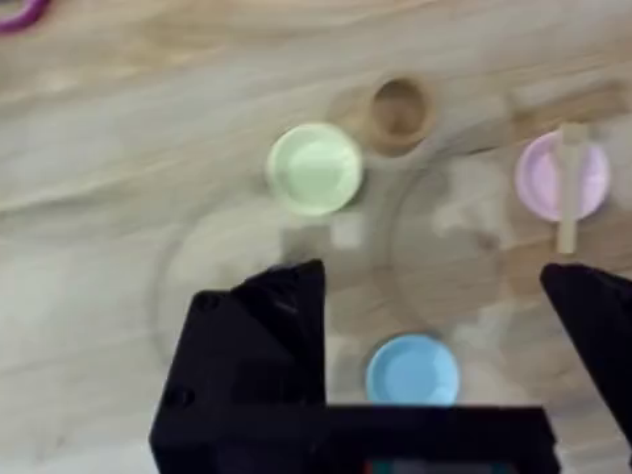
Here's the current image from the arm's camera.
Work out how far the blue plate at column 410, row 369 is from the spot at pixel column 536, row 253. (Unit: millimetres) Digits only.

153

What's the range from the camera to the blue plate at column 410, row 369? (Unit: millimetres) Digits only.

419

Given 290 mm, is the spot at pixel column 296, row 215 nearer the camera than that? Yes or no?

No

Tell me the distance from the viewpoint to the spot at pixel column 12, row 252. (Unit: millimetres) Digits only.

428

